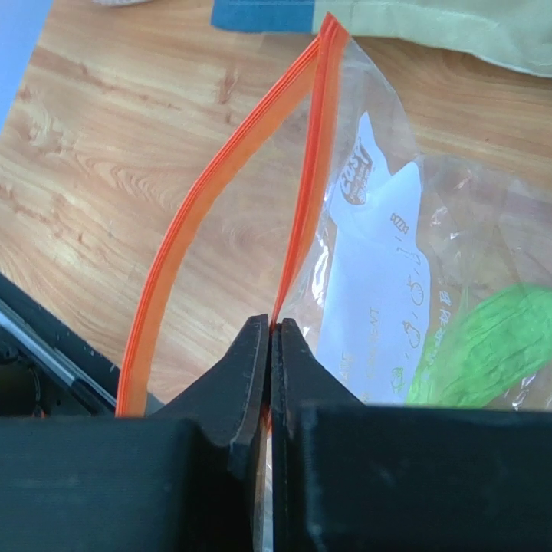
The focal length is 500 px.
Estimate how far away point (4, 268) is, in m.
0.584
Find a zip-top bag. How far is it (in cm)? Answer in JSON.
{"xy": [487, 218], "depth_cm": 33.3}
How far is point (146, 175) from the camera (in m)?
0.493
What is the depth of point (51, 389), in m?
0.494
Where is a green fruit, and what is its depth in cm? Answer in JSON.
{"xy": [493, 345], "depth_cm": 28.3}
